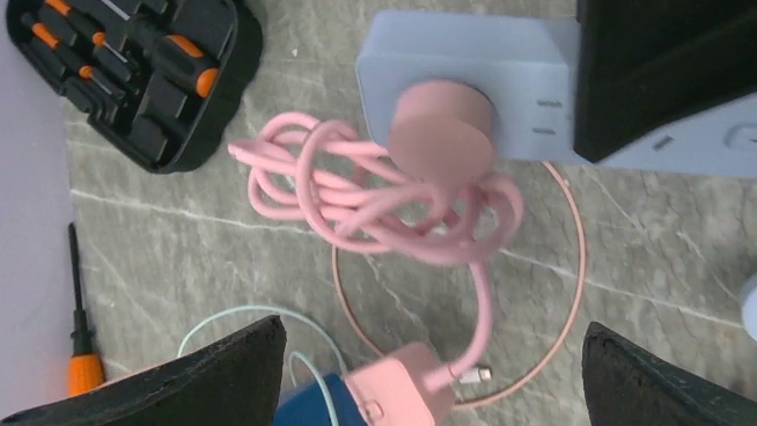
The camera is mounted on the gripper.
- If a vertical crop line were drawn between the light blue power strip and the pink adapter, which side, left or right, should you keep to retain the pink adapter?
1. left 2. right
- 1.
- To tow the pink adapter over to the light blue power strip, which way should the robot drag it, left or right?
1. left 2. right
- 2.
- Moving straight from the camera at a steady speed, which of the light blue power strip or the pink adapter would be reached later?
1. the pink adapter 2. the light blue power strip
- 1.
